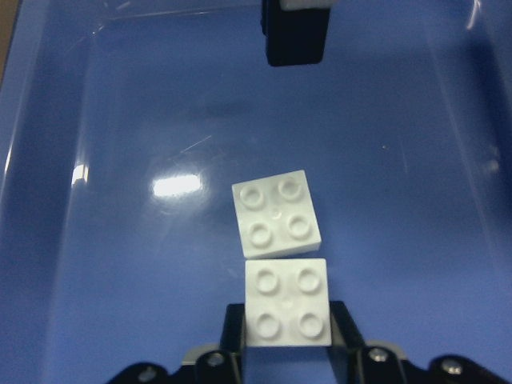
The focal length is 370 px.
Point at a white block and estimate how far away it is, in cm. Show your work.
Pixel: (278, 226)
Edge pixels: (268, 177), (284, 255)
Span in pixels = sqrt((284 - 268)^2 + (255 - 177)^2) = 80 px
True span ≈ 3.3 cm
Depth = focal length * true span / span in pixels = 370 * 3.3 / 80 = 15.3 cm
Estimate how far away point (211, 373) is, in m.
0.106
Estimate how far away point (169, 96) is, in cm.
20.0
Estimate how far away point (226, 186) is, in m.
0.180
